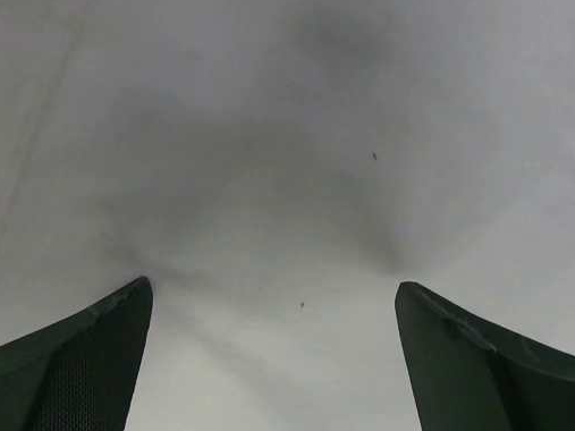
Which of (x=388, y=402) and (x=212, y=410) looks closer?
(x=212, y=410)

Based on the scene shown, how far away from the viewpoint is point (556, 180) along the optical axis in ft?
0.562

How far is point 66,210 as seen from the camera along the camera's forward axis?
134mm

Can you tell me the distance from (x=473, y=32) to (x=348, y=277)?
0.302ft

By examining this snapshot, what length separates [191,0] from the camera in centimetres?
11.8

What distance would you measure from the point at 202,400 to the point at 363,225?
98mm

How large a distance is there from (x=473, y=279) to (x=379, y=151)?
7.6 cm

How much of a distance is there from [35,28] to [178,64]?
3.6 cm

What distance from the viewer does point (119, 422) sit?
0.117m

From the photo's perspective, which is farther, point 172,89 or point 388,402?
point 388,402

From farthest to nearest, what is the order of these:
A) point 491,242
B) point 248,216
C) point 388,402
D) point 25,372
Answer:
1. point 388,402
2. point 491,242
3. point 248,216
4. point 25,372

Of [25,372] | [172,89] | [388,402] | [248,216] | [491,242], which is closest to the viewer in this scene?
[25,372]

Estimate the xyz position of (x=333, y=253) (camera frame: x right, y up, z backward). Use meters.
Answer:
(0.017, -0.014, -0.163)

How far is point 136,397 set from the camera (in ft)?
0.564

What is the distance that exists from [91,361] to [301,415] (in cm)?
12.4

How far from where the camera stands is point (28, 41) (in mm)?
114

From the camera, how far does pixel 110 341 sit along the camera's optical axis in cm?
11.1

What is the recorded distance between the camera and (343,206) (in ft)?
0.509

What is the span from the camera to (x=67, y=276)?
0.143m

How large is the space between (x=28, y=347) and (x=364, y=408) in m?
0.161

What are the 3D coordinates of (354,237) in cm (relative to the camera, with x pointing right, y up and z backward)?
(2.4, -0.8, -16.2)

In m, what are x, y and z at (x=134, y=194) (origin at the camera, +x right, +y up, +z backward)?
(-0.047, 0.006, -0.137)

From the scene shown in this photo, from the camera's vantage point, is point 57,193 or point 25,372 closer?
point 25,372
